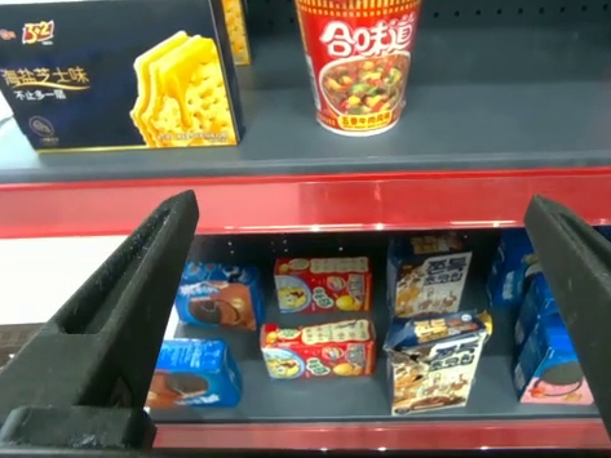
Actual length of the cracker box at <321, 350>, please. Use centimetres. -> I'd say 14.8 cm.
Work out how far the noodle cup at <358, 26> is from the camera's viewpoint. Use centimetres. -> Approximately 26.6 cm.
